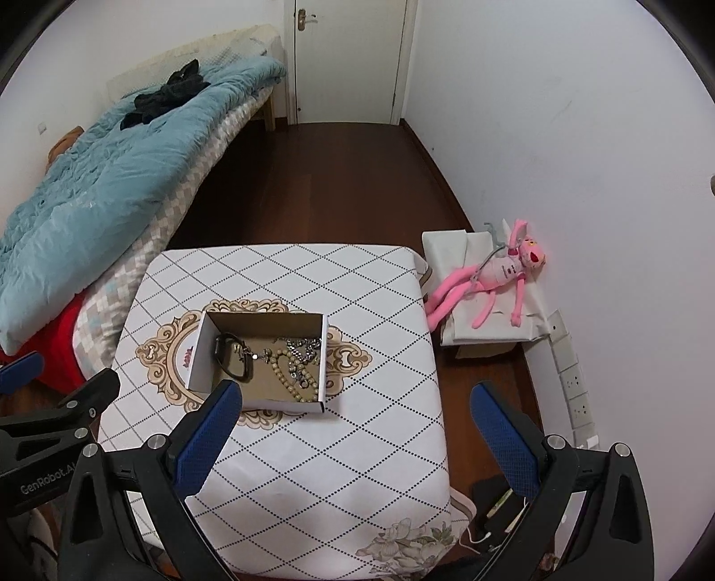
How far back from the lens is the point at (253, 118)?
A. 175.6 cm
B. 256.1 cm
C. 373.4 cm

A

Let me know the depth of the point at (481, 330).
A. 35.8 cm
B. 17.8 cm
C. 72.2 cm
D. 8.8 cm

C

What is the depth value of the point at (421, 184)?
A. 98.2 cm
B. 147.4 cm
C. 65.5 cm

B

